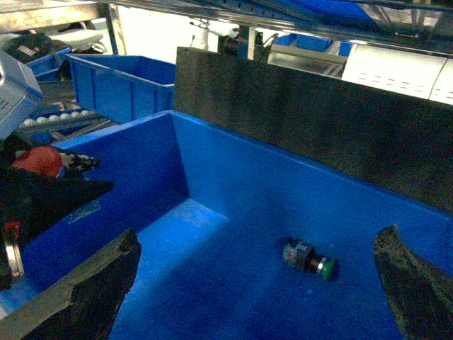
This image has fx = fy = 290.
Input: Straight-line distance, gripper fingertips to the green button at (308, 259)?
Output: 36.6 centimetres.
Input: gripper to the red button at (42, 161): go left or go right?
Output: Left.
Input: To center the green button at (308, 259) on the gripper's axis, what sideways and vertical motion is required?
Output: 10.5 centimetres to the right, then 26.2 centimetres down.
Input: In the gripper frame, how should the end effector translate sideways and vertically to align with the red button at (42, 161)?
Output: 16.6 centimetres to the left, then 3.9 centimetres down.
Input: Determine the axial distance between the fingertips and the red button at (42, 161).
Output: 12.7 centimetres.
